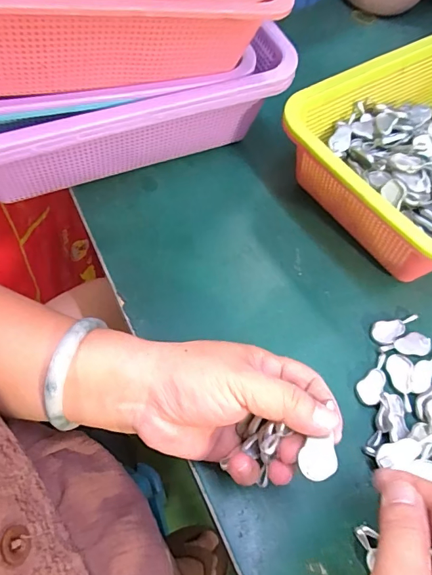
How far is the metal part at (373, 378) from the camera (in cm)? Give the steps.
Opposite edges: (384, 354), (363, 404)
True span ≈ 4.0 cm
Apparent span = √((384 - 363)² + (404 - 354)²) = 54 px
Focal length ≈ 430 px
Distance = focal length · true span / apparent span = 430 · 4.0 / 54 = 31.9 cm
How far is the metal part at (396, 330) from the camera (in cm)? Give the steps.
Opposite edges: (371, 327), (417, 318)
True span ≈ 3.7 cm
Apparent span = √((417 - 371)² + (327 - 318)²) = 47 px
Distance = focal length · true span / apparent span = 430 · 3.7 / 47 = 33.9 cm
